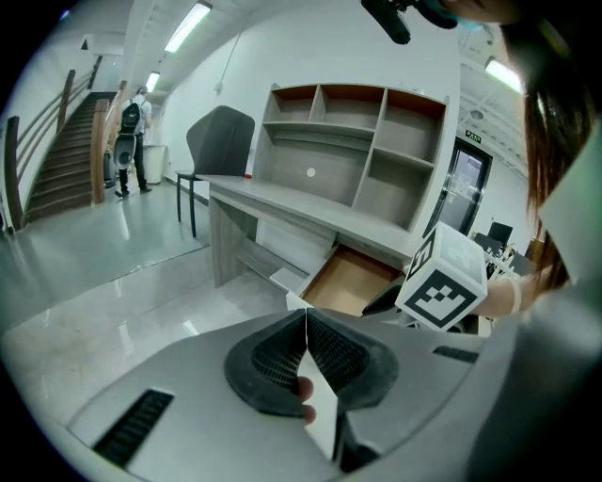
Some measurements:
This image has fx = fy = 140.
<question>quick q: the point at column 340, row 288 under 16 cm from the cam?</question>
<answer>No</answer>
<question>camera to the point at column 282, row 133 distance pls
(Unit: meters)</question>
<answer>0.732 m</answer>
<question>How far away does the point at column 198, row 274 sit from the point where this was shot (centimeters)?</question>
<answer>79.3 cm</answer>
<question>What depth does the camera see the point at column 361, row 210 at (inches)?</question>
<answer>25.7 in</answer>
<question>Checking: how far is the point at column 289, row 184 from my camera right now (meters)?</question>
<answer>0.831 m</answer>
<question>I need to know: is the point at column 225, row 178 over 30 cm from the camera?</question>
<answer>Yes</answer>
